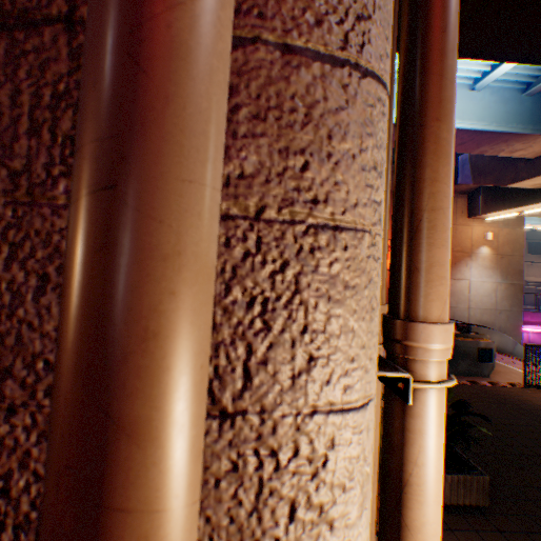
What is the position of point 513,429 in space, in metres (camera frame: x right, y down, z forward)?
(4.76, 3.11, 7.13)

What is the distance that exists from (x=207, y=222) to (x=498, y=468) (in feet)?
23.2

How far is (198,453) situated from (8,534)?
565mm

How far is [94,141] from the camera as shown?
0.36m

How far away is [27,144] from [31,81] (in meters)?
0.13

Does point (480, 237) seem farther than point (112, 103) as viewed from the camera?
Yes

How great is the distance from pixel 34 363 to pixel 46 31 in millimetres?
693

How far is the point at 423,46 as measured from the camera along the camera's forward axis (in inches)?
46.9

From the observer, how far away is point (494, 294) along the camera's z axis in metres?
19.1

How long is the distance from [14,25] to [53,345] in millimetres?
674

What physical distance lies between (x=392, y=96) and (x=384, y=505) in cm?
182

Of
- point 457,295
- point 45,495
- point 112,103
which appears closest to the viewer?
point 112,103

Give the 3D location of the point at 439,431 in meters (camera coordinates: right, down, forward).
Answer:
(0.57, 0.54, 1.22)

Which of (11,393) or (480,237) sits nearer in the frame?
(11,393)

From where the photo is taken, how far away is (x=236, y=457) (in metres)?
0.72

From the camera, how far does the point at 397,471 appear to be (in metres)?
1.24

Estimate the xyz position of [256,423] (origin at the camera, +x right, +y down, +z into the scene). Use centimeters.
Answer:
(-3, 32, 73)

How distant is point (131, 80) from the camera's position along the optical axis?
0.35 metres

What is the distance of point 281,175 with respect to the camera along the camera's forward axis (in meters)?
0.72

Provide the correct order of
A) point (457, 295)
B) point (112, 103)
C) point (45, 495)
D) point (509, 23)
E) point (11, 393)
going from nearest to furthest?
point (112, 103)
point (45, 495)
point (11, 393)
point (509, 23)
point (457, 295)

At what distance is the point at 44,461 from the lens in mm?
678

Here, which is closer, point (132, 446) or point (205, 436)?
point (132, 446)

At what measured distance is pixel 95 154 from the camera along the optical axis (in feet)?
1.18
